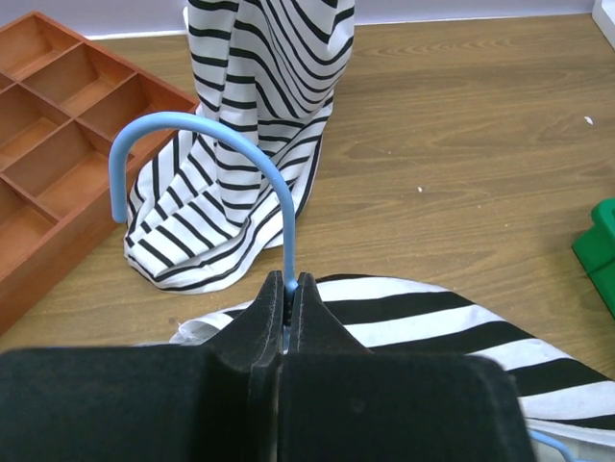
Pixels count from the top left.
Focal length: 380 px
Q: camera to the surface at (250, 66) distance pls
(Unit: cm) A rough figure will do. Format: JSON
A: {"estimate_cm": 28}
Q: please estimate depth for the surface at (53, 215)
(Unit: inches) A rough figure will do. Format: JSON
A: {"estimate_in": 12}
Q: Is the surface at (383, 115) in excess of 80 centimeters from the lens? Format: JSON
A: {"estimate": false}
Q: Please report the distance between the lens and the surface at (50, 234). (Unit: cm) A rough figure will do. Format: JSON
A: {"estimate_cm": 30}
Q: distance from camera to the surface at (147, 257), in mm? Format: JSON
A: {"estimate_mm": 316}
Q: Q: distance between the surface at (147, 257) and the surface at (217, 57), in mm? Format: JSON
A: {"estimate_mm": 169}
